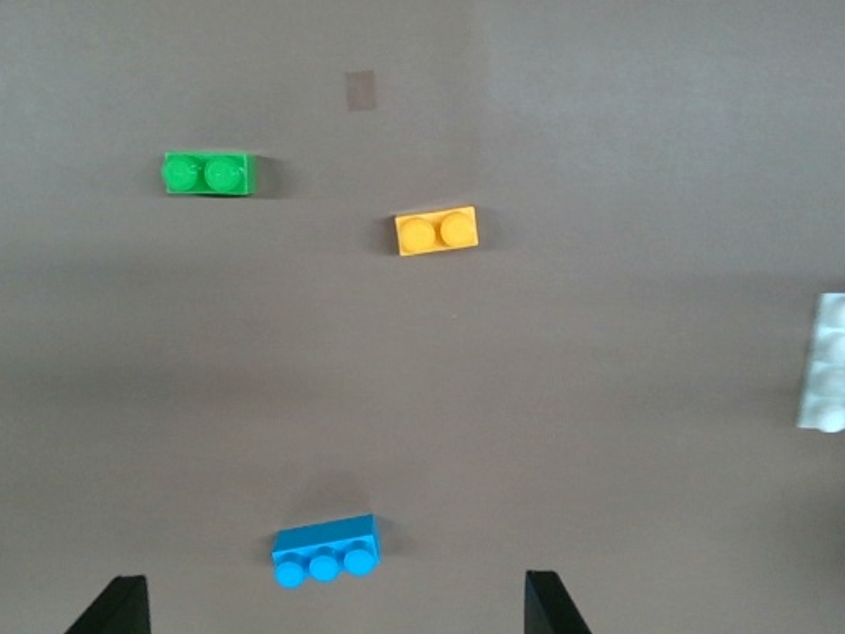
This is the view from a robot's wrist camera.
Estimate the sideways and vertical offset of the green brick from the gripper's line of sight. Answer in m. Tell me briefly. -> I'd say 0.132 metres to the left and 0.163 metres up.
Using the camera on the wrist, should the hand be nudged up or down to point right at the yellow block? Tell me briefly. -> It has to go up to point at the yellow block.
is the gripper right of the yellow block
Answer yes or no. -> no
